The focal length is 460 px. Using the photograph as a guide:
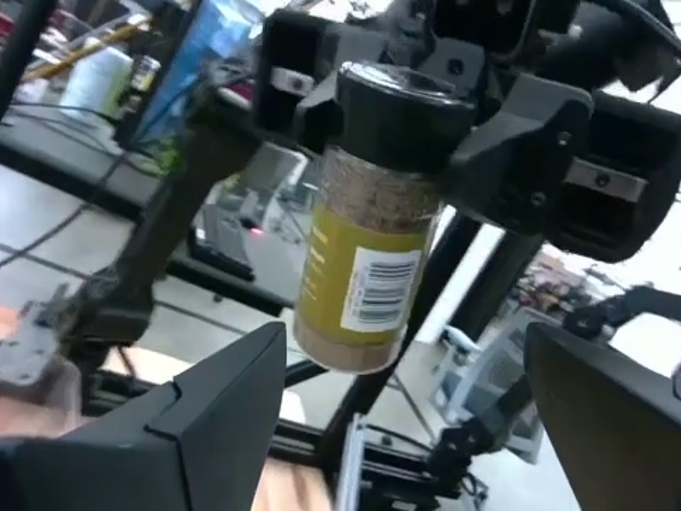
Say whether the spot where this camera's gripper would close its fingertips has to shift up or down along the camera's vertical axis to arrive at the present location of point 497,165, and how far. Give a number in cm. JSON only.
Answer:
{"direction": "up", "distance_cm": 4.9}

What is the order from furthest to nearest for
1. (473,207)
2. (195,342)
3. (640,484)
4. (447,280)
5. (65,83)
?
1. (195,342)
2. (65,83)
3. (447,280)
4. (473,207)
5. (640,484)

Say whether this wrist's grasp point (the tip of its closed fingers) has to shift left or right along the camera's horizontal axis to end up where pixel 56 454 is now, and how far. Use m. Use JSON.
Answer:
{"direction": "left", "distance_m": 0.040}

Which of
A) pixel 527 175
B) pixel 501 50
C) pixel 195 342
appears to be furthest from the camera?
pixel 195 342

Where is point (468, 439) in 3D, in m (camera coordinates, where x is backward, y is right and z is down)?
(-0.741, 0.212, 0.303)

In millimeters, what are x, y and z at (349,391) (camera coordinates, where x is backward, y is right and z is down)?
(-678, 14, 200)

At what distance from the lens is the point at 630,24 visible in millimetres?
218

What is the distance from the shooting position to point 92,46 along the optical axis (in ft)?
3.560

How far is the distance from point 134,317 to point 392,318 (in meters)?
0.495

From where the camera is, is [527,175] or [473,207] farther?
[527,175]

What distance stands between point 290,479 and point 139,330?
287 millimetres

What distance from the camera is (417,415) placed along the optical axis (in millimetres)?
3054

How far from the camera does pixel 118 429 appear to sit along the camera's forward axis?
6.0 centimetres

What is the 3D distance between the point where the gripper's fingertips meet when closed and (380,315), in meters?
0.030

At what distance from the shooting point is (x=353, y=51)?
0.189 meters

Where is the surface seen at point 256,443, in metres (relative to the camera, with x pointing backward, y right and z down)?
(-0.085, -0.015, 0.035)

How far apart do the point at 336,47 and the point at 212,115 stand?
0.922 ft

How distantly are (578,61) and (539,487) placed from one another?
347.0cm

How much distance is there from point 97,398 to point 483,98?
0.579m

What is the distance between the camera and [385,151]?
0.422 ft

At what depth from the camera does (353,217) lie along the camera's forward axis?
135 mm

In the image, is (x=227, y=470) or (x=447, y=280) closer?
(x=227, y=470)

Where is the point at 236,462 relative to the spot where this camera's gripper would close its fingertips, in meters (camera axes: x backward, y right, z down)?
(0.032, -0.034, 0.014)

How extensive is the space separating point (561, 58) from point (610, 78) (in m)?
0.029

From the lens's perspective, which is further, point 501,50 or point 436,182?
point 501,50

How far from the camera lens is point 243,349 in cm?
8.8

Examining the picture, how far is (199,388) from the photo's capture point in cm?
7.2
